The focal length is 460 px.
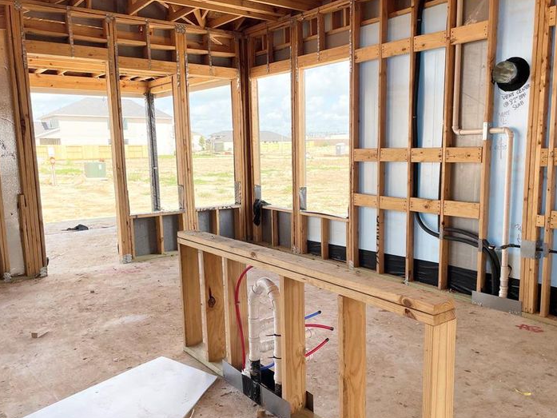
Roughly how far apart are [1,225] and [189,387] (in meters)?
3.75

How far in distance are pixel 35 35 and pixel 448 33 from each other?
4.73 metres

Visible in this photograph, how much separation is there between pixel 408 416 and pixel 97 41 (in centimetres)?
561

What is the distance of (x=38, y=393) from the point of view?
9.47 ft

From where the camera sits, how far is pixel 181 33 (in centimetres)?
652

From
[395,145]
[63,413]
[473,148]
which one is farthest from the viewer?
[395,145]

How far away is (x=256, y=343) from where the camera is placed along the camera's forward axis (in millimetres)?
2627

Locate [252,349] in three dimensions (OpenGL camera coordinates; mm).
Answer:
(-152, -818, -2648)

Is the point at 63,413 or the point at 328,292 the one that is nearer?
the point at 63,413

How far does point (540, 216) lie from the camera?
3.88 metres

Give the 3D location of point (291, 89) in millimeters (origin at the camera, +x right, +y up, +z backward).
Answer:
(182, 1673, -6434)

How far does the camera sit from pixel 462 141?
4523 mm

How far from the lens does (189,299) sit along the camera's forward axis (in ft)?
11.0

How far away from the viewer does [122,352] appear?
3476 millimetres

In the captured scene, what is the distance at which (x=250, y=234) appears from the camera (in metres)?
7.52

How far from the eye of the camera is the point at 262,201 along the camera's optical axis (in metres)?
7.39

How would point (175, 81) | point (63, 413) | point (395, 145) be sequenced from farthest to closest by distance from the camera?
point (175, 81)
point (395, 145)
point (63, 413)

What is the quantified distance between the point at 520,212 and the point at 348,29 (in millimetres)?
2985

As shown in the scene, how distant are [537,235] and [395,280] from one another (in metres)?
1.58

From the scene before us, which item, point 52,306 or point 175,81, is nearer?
point 52,306

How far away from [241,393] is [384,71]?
3.85 meters

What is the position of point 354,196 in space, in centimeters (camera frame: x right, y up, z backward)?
(94, 16, -565)

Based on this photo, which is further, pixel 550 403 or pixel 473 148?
pixel 473 148
